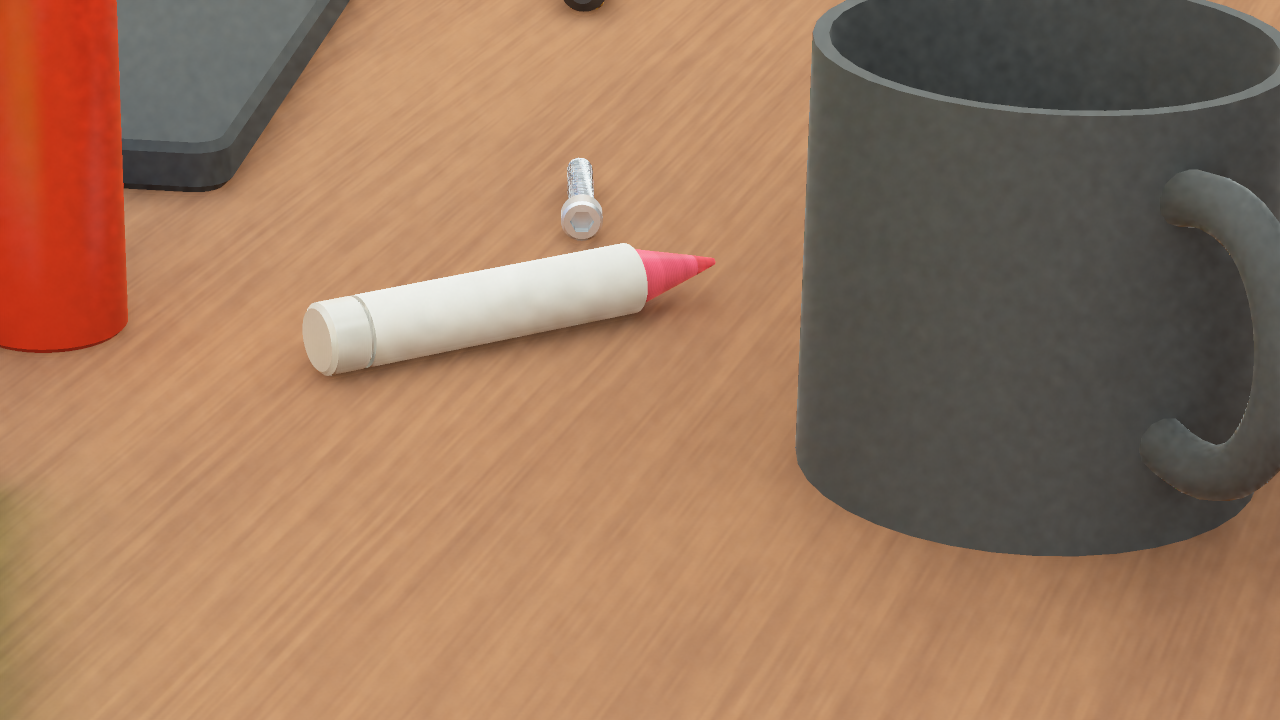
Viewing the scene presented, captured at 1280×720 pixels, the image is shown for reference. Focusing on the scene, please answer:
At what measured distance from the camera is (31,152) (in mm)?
684

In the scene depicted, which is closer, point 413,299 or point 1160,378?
point 1160,378

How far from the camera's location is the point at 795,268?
756 mm

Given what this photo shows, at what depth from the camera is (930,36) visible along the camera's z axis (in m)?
0.668

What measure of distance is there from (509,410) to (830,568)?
91 mm

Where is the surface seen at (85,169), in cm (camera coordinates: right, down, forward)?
(-11.0, -3.8, 68.9)

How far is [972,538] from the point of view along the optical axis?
0.623m

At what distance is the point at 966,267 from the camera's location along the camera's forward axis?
60.5 centimetres

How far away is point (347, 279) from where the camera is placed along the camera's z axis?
744mm

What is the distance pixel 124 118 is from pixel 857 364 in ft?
0.805

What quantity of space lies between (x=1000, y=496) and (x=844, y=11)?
97mm

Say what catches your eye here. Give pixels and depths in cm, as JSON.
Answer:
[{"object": "bolt", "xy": [581, 203], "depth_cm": 76.6}, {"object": "marker", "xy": [489, 305], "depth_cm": 70.2}]

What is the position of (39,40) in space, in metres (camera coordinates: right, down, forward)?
(-0.117, -0.062, 0.675)

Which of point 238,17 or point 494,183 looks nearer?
point 494,183

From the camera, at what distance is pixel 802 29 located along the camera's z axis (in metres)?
0.926

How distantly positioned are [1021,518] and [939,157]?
6.8 centimetres

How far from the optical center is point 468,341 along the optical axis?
0.703 metres

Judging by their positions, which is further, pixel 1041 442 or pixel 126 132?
pixel 126 132
